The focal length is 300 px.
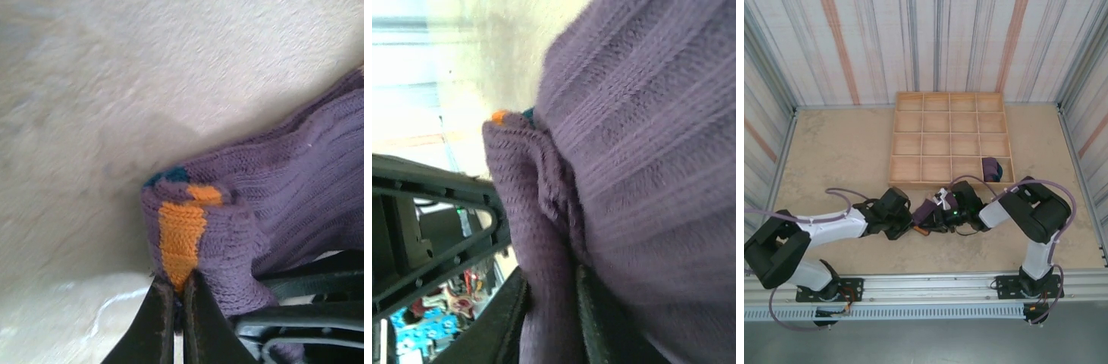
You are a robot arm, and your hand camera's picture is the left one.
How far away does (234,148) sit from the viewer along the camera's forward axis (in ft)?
0.315

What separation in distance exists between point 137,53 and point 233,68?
0.103 ft

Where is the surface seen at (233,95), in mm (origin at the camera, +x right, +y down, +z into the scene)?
(16, -27, 93)

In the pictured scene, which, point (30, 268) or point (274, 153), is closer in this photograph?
point (30, 268)

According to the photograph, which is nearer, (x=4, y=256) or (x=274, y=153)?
(x=4, y=256)

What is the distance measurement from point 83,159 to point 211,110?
0.136ft

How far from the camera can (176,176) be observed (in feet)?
0.288

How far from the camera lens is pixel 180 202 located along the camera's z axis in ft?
0.269

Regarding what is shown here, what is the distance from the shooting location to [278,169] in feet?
0.327

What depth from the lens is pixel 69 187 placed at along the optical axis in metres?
0.076

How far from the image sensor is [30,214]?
2.89 inches

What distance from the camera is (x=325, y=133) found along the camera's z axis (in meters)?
0.110

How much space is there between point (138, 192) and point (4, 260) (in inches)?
1.56

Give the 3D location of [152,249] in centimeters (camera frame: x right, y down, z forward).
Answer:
(-0.9, 1.9, 8.4)

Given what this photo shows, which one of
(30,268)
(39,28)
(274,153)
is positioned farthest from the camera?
(274,153)

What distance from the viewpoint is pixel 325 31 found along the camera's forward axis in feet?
0.340

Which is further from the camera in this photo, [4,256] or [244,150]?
[244,150]

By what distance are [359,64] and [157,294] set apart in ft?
0.393

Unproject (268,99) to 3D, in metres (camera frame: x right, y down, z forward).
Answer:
(0.029, -0.028, 0.102)

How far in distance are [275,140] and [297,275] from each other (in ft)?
0.187

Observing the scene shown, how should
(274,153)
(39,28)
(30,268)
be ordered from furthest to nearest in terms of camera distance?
(274,153)
(30,268)
(39,28)

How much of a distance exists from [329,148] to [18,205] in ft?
0.354

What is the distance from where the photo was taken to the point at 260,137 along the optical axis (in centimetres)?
10.3
